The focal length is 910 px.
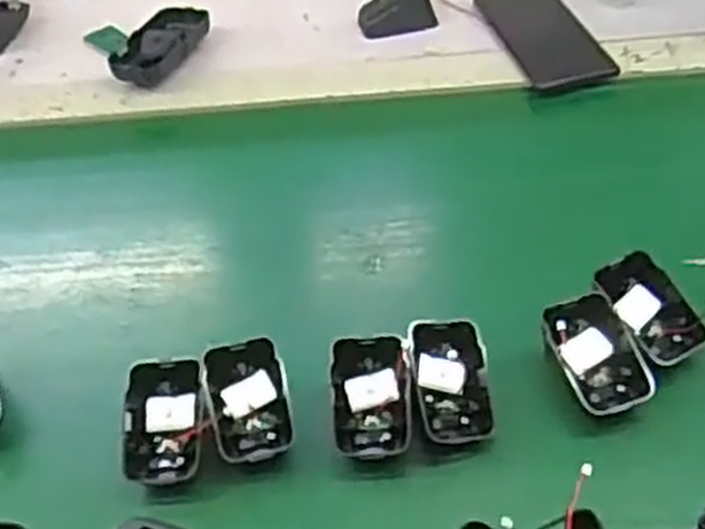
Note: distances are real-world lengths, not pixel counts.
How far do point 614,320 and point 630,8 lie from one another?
401 mm

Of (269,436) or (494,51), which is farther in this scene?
(494,51)

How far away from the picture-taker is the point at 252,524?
496 millimetres

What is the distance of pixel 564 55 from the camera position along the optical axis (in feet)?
2.527

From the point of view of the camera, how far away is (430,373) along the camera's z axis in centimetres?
52.3

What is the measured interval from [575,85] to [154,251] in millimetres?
366

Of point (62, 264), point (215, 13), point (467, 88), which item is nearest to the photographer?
point (62, 264)

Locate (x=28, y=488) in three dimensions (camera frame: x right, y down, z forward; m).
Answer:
(-0.190, 0.131, 0.534)

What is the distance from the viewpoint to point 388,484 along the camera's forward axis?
509 millimetres

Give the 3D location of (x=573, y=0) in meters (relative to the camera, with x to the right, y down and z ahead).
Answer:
(0.205, -0.244, 0.837)

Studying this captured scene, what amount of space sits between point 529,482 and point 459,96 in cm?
37.0

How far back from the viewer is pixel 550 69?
2.489 ft

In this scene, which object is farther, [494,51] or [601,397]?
[494,51]

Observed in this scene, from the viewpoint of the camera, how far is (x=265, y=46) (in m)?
0.827

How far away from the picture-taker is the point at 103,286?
625mm

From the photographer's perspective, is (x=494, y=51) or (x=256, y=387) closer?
(x=256, y=387)

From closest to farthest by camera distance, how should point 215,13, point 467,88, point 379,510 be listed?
point 379,510
point 467,88
point 215,13

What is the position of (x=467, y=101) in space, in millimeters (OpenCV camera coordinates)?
(97, -137, 762)

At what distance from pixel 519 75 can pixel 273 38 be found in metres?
0.232

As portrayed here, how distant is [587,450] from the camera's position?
51.8cm

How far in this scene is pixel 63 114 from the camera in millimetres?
771

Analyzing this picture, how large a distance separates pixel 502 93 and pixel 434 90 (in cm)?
5.7

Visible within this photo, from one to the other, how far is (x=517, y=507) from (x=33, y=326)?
13.19 inches
